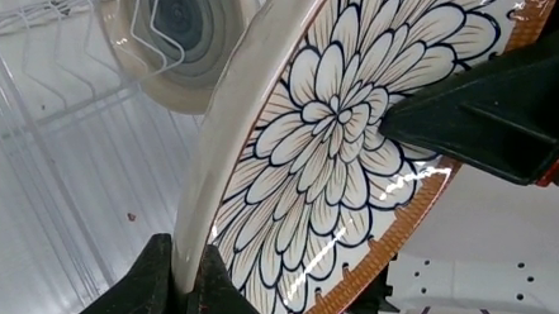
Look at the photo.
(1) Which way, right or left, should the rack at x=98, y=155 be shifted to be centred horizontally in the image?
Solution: right
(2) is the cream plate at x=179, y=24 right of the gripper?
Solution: no
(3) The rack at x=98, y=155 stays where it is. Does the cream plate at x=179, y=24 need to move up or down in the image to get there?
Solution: down
